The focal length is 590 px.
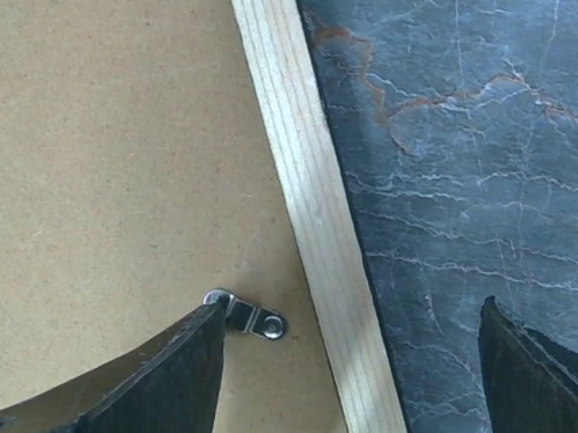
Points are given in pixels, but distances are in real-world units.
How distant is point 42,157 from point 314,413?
10.3 centimetres

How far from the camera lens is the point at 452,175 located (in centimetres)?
15.6

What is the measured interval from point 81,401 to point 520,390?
0.076 m

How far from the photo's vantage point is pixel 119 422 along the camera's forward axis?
8.4 centimetres

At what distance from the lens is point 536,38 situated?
150mm

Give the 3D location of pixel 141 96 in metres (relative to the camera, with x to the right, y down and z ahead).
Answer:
(-0.039, -0.032, 0.164)

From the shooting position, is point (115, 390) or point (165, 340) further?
point (165, 340)

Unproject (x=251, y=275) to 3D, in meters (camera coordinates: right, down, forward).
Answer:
(-0.010, 0.017, 0.165)

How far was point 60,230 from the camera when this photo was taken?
0.170 metres

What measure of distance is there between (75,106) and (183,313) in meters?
0.063

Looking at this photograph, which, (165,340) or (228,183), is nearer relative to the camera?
(165,340)

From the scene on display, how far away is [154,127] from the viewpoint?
6.49 inches

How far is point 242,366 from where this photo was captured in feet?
0.548

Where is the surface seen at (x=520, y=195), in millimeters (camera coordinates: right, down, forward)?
(63, -6, 154)

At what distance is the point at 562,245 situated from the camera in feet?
0.502

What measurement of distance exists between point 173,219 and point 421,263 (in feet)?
0.228

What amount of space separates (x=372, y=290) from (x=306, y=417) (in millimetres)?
42

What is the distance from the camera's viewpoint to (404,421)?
15.3 centimetres

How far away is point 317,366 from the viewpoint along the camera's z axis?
16.4 centimetres

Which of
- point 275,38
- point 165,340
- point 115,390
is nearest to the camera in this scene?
point 115,390

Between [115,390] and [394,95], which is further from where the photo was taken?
[394,95]

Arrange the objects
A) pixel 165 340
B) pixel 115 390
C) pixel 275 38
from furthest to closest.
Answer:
pixel 275 38 > pixel 165 340 > pixel 115 390

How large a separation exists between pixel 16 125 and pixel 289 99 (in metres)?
0.075
